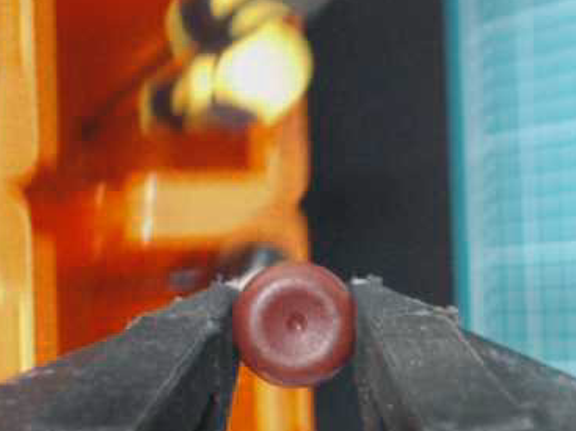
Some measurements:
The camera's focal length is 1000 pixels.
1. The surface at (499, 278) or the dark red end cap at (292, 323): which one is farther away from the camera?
the surface at (499, 278)
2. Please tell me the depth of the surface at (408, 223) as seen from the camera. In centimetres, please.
roughly 48.4 centimetres
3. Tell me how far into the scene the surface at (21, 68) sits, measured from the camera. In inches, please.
roughly 10.4 inches
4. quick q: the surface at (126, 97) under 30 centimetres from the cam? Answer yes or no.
no
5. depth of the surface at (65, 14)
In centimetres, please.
roughly 40.5 centimetres
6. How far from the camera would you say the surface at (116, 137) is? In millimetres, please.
roughly 431 millimetres
